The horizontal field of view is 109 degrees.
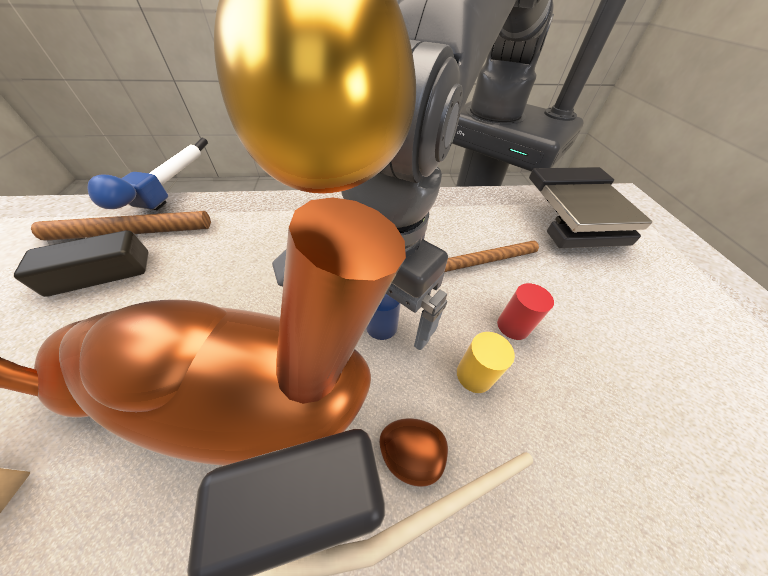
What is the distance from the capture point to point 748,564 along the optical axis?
0.24 meters

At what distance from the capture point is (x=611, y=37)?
1.64 metres

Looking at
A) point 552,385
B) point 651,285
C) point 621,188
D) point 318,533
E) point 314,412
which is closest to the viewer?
point 318,533

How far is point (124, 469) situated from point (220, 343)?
0.20 m

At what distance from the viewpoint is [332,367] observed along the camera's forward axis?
0.475 feet

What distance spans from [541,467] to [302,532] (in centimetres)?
30.1

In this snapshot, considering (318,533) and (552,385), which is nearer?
(318,533)

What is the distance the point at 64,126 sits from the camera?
174.5 cm

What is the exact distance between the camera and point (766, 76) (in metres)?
1.17

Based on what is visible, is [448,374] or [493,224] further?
[493,224]

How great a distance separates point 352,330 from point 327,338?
1.1cm

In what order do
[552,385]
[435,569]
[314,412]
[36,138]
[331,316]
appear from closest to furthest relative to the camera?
[331,316]
[314,412]
[435,569]
[552,385]
[36,138]

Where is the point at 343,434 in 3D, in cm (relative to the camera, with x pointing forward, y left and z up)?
(8.5, 1.3, -4.5)

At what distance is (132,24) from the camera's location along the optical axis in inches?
56.20

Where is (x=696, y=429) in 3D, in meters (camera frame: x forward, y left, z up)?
(0.305, -0.348, -0.157)

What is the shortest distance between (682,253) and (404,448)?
612 millimetres

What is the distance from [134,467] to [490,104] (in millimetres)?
986

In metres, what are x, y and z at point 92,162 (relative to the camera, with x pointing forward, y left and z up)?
(1.923, 2.046, 0.881)

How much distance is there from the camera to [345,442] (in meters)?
0.08

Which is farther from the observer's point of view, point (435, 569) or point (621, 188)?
point (621, 188)

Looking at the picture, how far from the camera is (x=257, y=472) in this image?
7.6cm

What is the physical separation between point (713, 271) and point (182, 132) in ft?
8.38

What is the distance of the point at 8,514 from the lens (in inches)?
9.56
